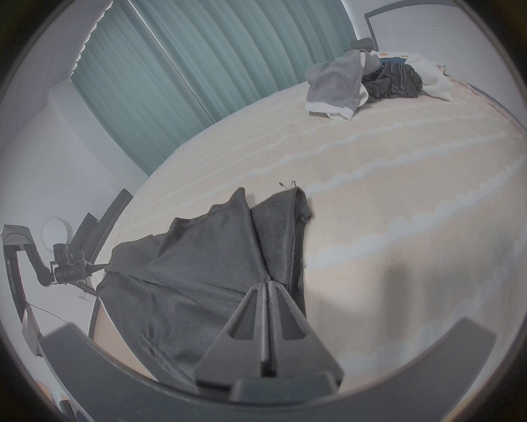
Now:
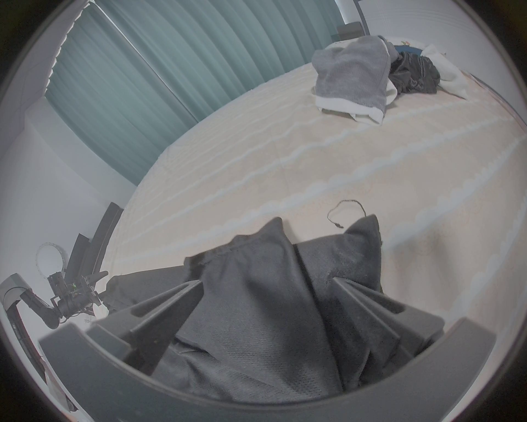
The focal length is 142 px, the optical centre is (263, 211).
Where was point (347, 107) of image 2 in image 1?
[325, 109]
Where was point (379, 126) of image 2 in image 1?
[348, 121]
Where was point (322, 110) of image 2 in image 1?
[309, 113]
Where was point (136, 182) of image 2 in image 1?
[149, 172]
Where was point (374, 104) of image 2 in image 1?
[346, 105]
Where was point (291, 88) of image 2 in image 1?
[295, 97]
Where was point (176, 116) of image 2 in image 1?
[194, 115]
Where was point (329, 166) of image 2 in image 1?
[298, 147]
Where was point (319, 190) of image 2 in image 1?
[287, 160]
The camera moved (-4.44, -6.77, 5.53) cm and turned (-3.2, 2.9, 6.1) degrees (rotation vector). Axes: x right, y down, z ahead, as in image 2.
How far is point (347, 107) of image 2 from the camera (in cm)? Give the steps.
Same point in image 1: (325, 109)
Lens distortion: too large to triangulate
Estimated depth: about 17.6 cm
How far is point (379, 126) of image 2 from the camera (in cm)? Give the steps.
Same point in image 1: (348, 121)
Lens distortion: too large to triangulate
Estimated depth: about 15.2 cm
